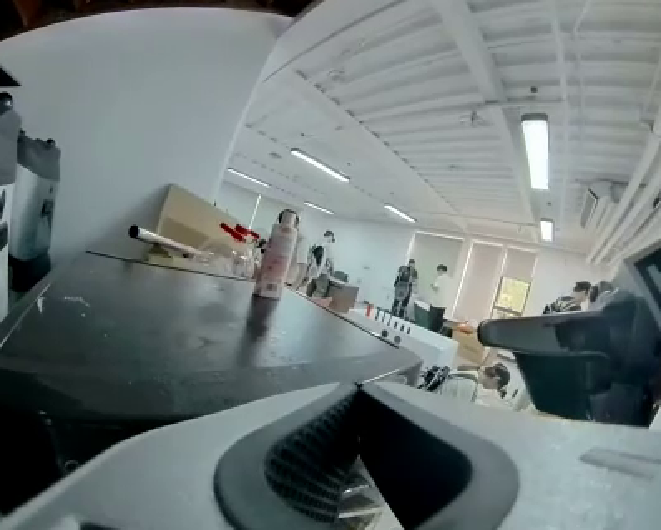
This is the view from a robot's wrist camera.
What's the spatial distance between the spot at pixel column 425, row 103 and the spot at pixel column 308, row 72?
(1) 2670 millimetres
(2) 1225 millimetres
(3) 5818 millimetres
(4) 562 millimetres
2
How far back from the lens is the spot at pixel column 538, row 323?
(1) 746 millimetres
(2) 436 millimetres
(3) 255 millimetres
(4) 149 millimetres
4
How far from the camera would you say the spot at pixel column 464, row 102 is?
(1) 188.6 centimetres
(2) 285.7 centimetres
1
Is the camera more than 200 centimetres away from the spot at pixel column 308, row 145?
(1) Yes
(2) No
1
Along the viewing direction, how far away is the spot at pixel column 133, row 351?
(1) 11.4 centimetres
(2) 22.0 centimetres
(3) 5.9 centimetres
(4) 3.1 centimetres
2
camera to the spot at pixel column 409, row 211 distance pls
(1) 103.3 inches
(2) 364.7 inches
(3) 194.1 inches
3
